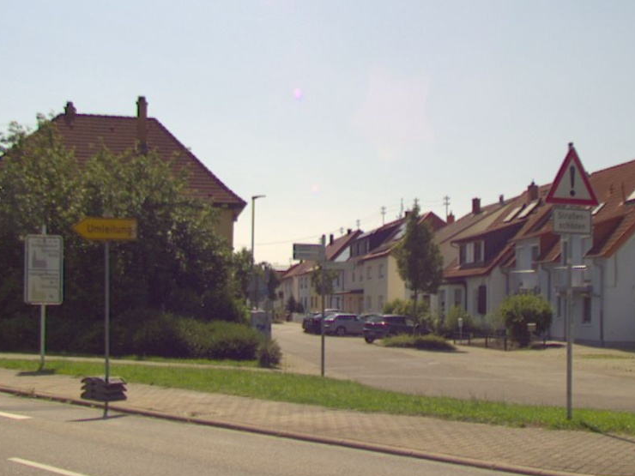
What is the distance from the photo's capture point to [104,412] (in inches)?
516

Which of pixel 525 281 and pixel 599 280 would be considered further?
pixel 525 281

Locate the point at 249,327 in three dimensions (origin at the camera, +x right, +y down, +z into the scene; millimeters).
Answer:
(-2572, 3273, 32066)

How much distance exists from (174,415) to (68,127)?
120 ft

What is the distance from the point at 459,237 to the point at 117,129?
2663 centimetres

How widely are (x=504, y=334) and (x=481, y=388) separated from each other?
29.8 m

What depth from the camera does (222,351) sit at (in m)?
26.9

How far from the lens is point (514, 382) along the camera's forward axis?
949 inches

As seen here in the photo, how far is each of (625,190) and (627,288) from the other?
7334mm

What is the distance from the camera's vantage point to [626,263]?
130 feet

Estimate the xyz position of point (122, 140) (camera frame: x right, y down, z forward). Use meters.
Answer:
(-10.40, -5.02, 46.06)

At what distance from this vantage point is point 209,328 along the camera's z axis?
29.3m

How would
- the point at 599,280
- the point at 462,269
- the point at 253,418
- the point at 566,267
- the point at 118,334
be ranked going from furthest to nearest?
the point at 462,269, the point at 566,267, the point at 599,280, the point at 118,334, the point at 253,418

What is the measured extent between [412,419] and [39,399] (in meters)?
6.85

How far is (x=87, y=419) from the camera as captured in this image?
1212cm

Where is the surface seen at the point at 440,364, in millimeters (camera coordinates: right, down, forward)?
(4579, 4580, 31567)

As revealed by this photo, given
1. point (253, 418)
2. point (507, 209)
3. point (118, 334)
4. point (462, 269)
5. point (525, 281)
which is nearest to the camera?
point (253, 418)

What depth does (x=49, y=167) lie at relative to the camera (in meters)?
33.9

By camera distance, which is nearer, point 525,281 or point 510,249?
point 525,281

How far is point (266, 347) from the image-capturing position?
1005 inches

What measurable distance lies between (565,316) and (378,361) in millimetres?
14842

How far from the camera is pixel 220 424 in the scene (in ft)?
37.3

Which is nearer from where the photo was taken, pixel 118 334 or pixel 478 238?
pixel 118 334
